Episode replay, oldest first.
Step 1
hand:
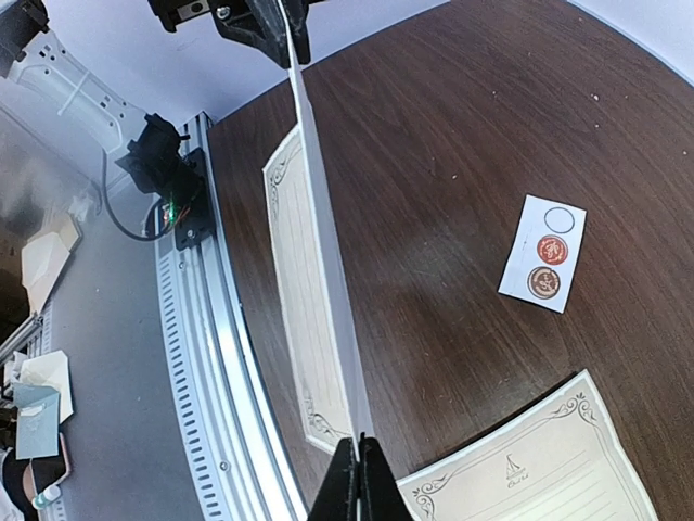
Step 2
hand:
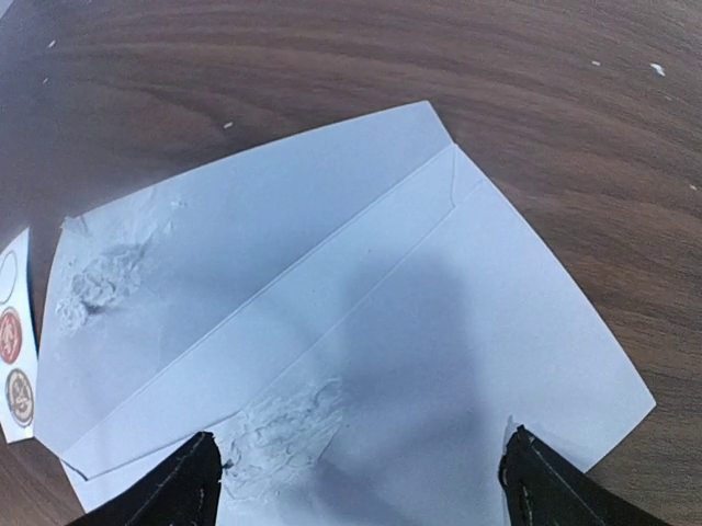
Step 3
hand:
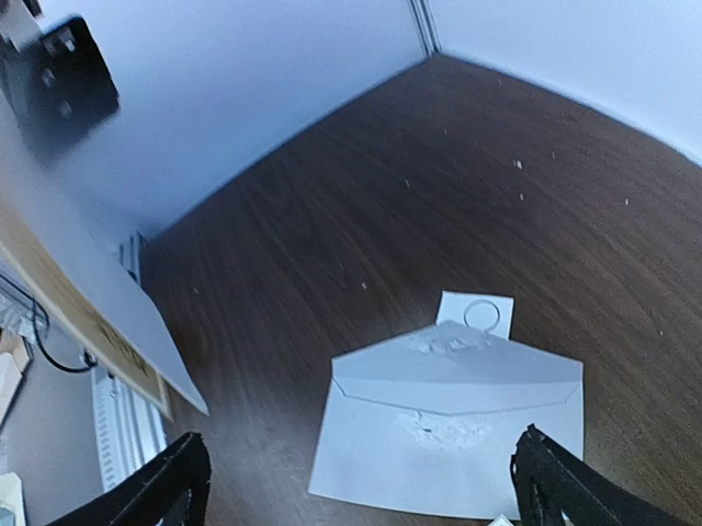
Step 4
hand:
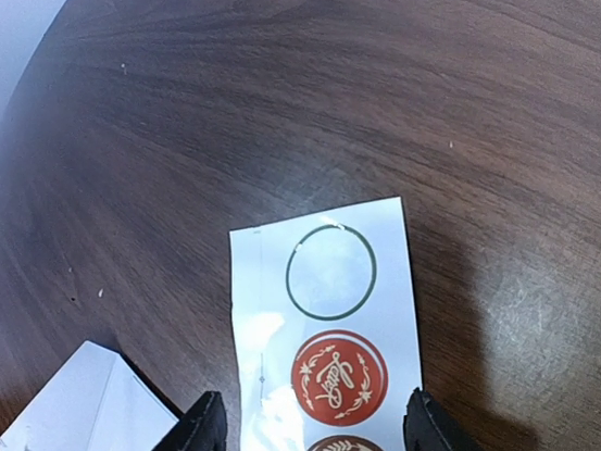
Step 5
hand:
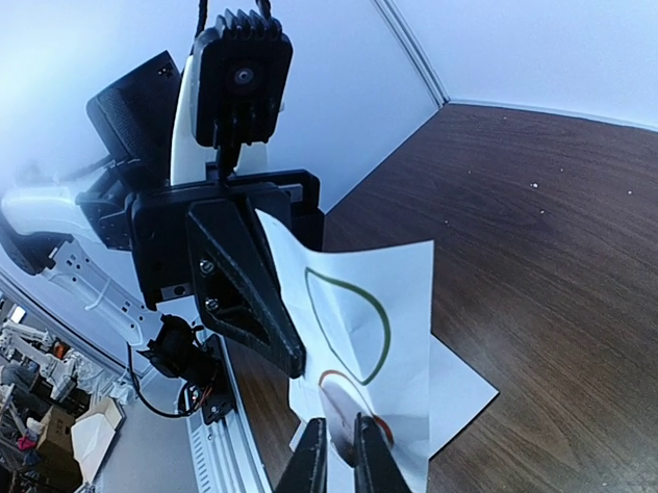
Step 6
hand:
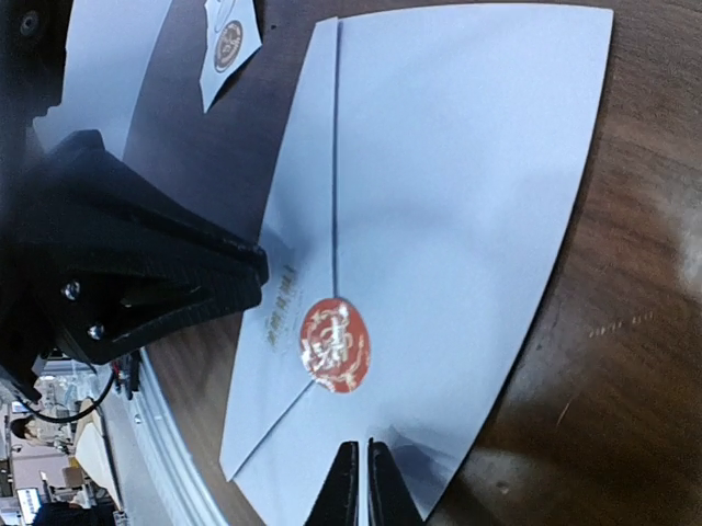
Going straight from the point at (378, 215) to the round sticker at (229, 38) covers 16.4 cm.
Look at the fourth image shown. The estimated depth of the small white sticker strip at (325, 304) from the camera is 12.2 cm.
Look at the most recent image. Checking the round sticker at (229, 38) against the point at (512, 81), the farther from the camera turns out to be the round sticker at (229, 38).
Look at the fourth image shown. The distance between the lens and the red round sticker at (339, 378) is 11.4 cm.
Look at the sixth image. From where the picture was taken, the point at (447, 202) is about 9.2 cm away.
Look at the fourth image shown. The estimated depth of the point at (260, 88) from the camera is 15.7 cm.
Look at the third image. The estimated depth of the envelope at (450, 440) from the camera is 26.7 cm.
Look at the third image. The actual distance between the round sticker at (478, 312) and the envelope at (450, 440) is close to 11.7 cm.
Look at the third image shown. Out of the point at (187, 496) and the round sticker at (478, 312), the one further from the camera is the round sticker at (478, 312).
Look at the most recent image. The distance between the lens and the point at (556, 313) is 7.2 cm.
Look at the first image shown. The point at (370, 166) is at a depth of 44.4 cm.
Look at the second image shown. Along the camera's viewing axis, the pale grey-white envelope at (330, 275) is 11.6 cm out.
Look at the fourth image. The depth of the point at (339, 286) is 12.1 cm.
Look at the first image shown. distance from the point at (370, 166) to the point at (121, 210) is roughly 48.9 cm
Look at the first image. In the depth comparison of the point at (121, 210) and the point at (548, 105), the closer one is the point at (548, 105).
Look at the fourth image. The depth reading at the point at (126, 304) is 16.5 cm.
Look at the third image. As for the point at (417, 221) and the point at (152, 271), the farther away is the point at (152, 271).
